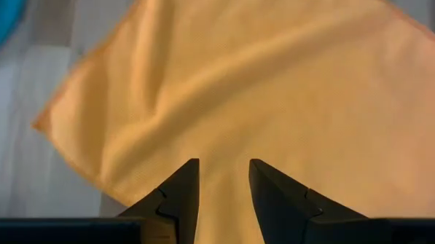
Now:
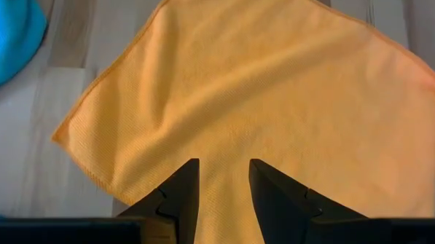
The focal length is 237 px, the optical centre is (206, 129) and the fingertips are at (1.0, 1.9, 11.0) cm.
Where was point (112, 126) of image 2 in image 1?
[100, 113]
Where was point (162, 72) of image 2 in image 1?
[157, 53]
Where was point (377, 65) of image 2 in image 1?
[396, 48]
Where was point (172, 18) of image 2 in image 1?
out of view
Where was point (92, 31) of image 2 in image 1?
[78, 5]
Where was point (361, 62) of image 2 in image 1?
[379, 44]
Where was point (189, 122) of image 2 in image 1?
[186, 110]
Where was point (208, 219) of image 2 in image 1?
[206, 217]
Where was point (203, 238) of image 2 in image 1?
[201, 236]
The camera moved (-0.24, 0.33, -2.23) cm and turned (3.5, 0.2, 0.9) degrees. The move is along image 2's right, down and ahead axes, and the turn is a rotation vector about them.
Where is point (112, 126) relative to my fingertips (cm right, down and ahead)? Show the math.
Same point in image 1: (100, 113)
Lens distortion: small
With the camera's turn undone = (100, 113) rotated by (-3.5, -0.2, -0.9) degrees = (99, 129)
Shift in x = 99 − 112 = -13 px
Pixels from centre = 99 − 206 = -107 px
Depth = (focal length × move right − pixels from centre × move ahead) / shift = (237 × (-0.24) − (-107) × (-2.23)) / (-13) = (-56.88 − 238.61) / (-13) = -295.49 / (-13) = 22.7 cm
Right of the camera = (x − centre x) × depth / focal length = (112 − 206) × 22.7 / 237 = -9.0 cm
Down from the camera = (y − centre y) × depth / focal length = (126 − 129) × 22.7 / 237 = -0.3 cm
From the fingertips = (right, down, depth) − fingertips = (-9.0, -0.3, 22.7) − (1.0, 1.9, 11.0) = (-10.0, -2.2, 11.7) cm
Would the fingertips close on that exact spot? no
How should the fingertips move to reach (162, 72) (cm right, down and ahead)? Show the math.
Same point in image 1: (157, 53)
Lens distortion: small
With the camera's turn undone = (157, 53) rotated by (-3.5, -0.2, -0.9) degrees = (156, 69)
Shift in x = 156 − 162 = -6 px, too small to triangulate
Estimated depth ≈ 23.7 cm
Right of the camera = (x − centre x) × depth / focal length = (162 − 206) × 23.7 / 237 = -4.4 cm
Down from the camera = (y − centre y) × depth / focal length = (72 − 129) × 23.7 / 237 = -5.7 cm
From the fingertips = (right, down, depth) − fingertips = (-4.4, -5.7, 23.7) − (1.0, 1.9, 11.0) = (-5.4, -7.6, 12.7) cm
Would the fingertips close on that exact spot? no
